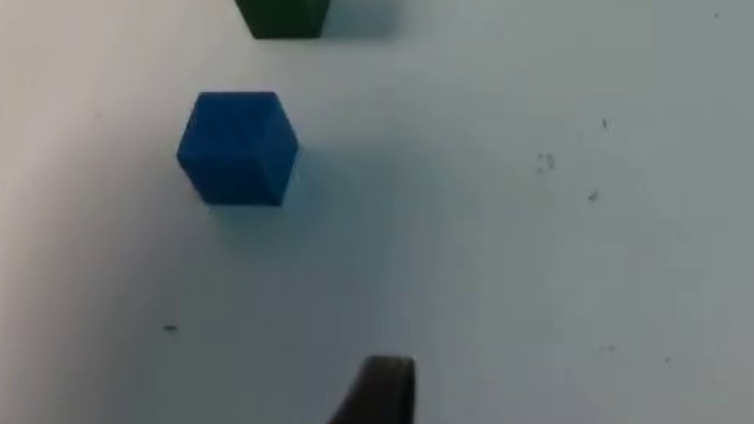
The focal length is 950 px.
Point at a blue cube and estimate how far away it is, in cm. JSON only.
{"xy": [236, 147], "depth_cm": 54.3}
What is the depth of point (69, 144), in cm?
63.7
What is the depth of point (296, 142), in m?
0.600
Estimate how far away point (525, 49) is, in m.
0.626
